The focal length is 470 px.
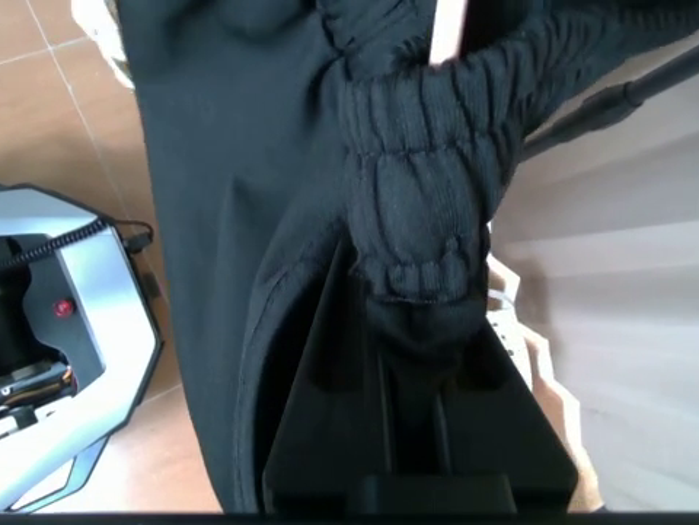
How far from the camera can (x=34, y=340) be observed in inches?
33.10

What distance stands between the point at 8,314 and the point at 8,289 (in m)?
0.044

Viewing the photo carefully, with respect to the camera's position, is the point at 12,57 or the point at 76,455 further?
the point at 12,57

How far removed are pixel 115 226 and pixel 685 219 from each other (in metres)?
0.995

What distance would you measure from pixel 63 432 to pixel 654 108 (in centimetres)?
110.4

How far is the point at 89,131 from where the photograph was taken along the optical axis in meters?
1.097

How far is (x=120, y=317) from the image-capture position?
2.743 feet

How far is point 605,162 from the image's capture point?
0.878m

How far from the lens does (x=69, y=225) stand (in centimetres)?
81.9

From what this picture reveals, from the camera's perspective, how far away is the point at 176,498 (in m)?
1.108

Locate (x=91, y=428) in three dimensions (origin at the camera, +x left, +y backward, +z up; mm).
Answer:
(442, -796, -283)

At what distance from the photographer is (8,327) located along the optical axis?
0.816m

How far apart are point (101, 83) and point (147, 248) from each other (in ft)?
1.360

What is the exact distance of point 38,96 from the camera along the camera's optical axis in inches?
42.26

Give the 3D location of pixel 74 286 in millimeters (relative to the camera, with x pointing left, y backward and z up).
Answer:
(482, -819, -42)

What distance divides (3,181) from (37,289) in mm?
377

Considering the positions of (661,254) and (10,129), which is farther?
(10,129)

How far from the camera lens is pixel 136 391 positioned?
829 millimetres

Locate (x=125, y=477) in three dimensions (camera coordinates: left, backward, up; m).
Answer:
(0.522, -1.084, -0.502)

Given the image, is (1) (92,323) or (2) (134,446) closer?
(1) (92,323)

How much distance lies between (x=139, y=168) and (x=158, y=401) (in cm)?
55.9
